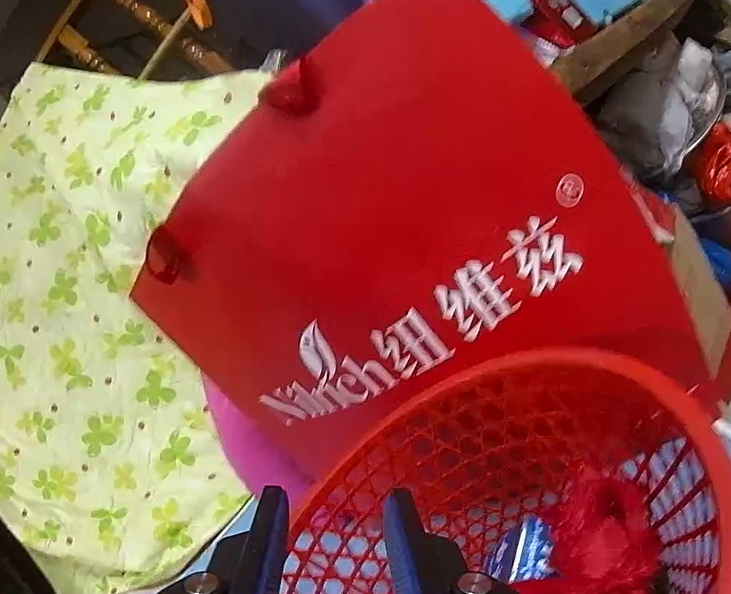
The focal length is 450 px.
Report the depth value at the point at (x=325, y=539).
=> Around 0.241 m.
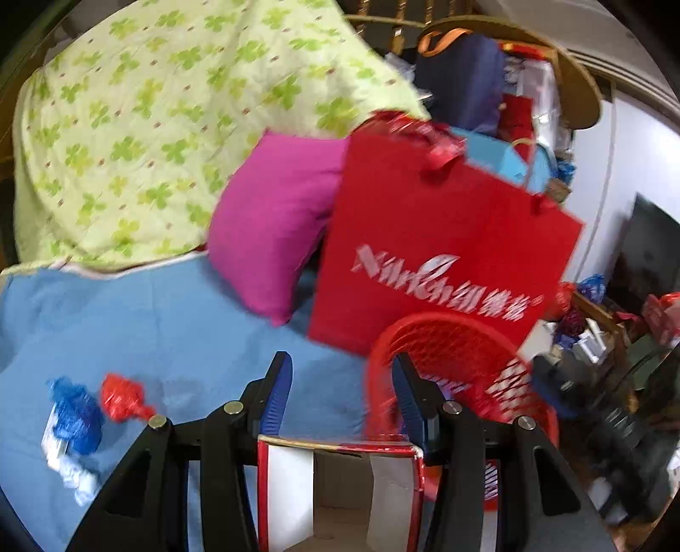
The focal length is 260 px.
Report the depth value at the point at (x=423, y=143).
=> Around 0.377 m.
